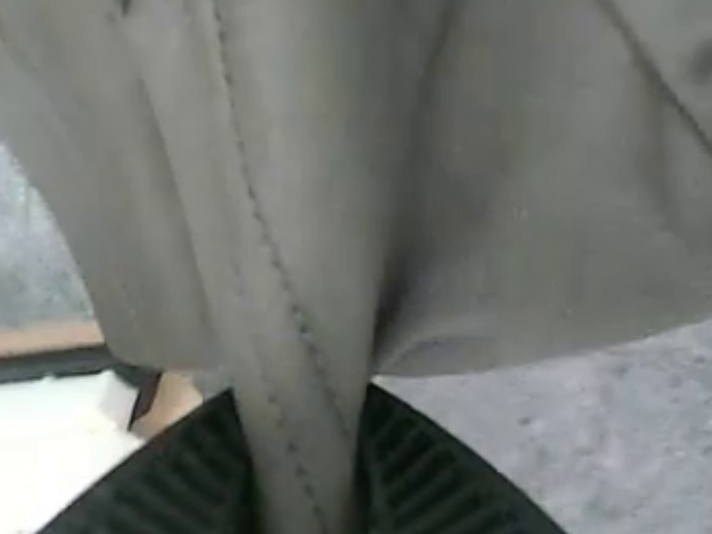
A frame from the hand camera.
Prompt: How far into the scene is the spot at pixel column 387, row 471, counting from the camera in m? No need to be exact.
Response: approximately 0.11 m

Prompt: How far into the scene is the spot at pixel column 127, row 402, counting from the camera in m? No need to be exact.
Response: approximately 0.23 m

Prompt: How far into the scene is the spot at pixel column 111, row 397, counting from the camera in m? No need to be exact.
Response: approximately 0.23 m

Prompt: How far into the scene is the spot at pixel column 354, row 455, counting from the camera in m? No need to be exact.
Response: approximately 0.12 m

